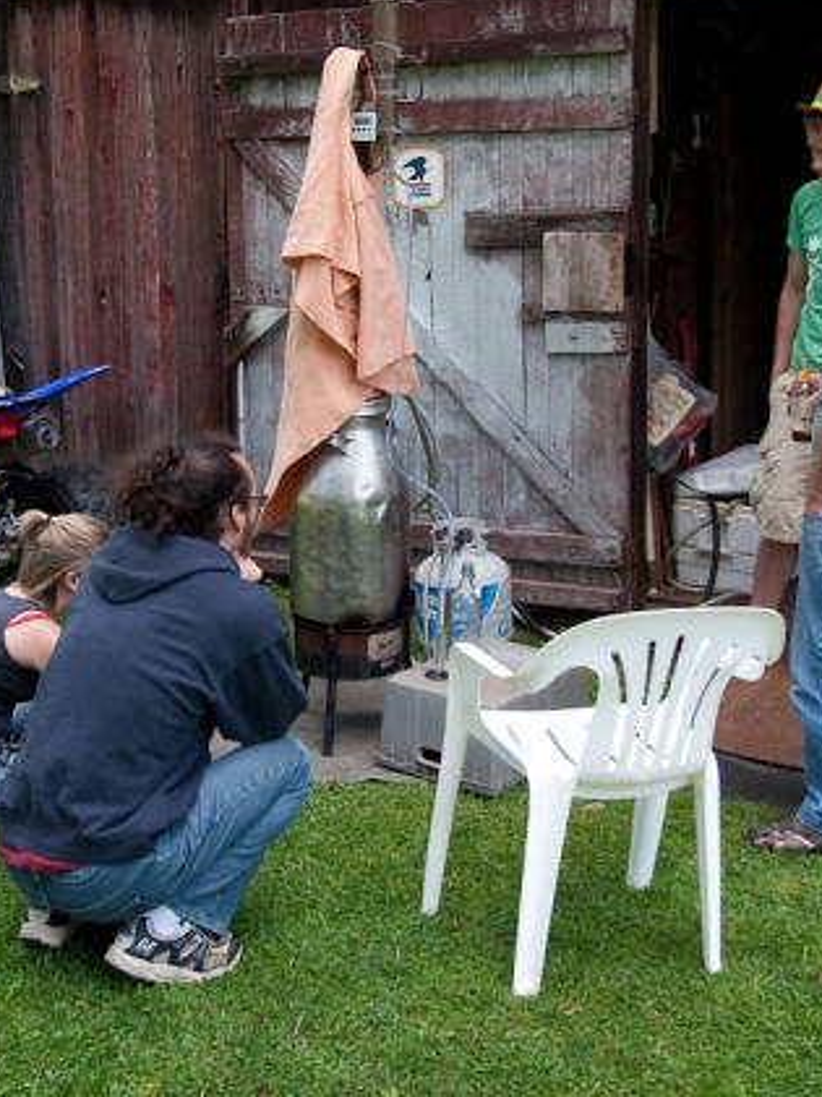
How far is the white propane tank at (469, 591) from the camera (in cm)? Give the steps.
Edge pixels: (439, 520), (439, 664)
Physical span ≈ 41.8 cm
Apparent span = 664 − 520 = 144 px
Focal length ≈ 1640 px
Distance = focal length × physical span ÷ apparent span = 1640 × 41.8 ÷ 144 = 476.1 cm
